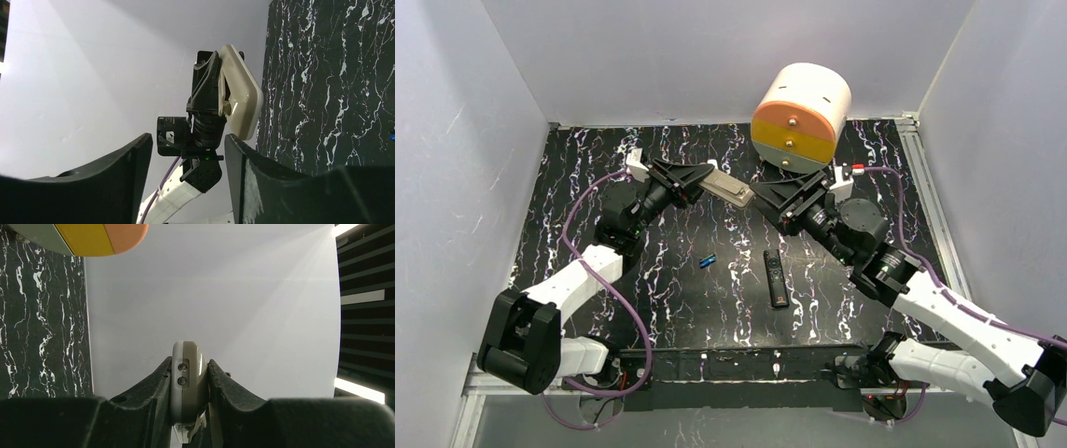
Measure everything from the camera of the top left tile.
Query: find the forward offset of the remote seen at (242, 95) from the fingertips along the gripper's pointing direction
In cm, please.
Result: Something like 2.7 cm.
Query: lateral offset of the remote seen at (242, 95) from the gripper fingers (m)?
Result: 0.042 m to the right, more or less.
